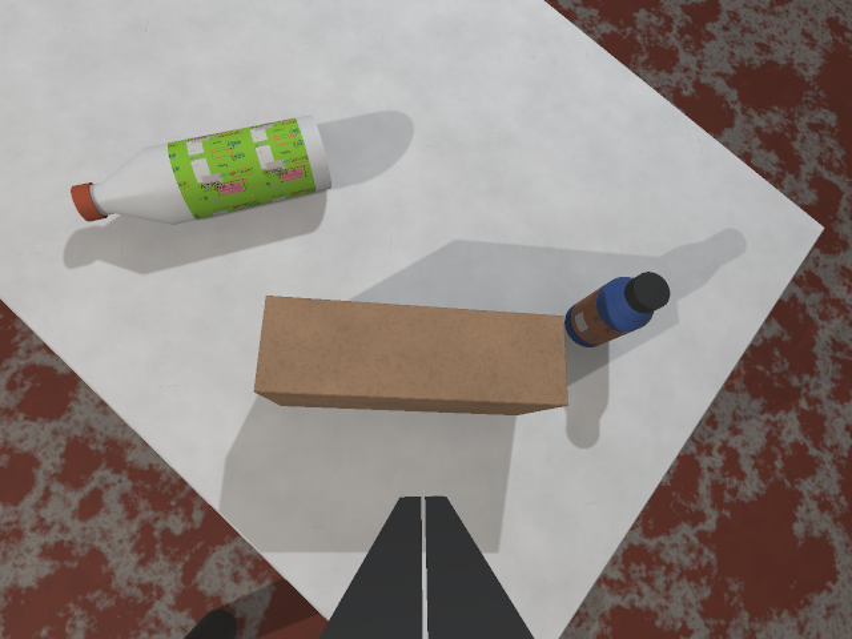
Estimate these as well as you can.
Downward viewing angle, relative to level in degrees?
approx. 73 degrees
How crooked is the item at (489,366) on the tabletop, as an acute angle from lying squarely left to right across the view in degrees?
approx. 2 degrees
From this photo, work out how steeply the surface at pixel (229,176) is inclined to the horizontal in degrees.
approx. 39 degrees
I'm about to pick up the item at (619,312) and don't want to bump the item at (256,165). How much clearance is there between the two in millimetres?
approx. 254 mm
